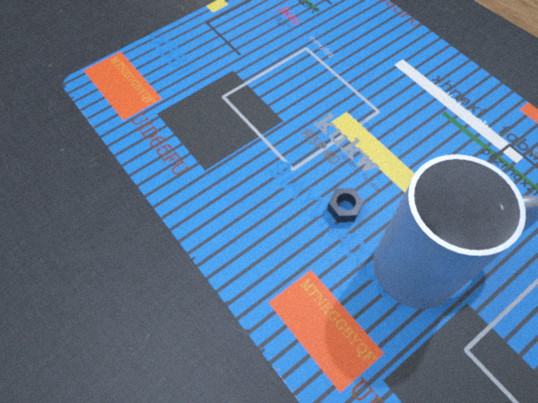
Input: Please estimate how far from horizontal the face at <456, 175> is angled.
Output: 90°
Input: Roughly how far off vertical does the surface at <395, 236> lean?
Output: 0°
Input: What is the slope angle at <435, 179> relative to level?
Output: 90°
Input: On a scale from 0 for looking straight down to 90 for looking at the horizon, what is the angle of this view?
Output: 28°
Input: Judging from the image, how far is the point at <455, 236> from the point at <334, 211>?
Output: 0.095 metres
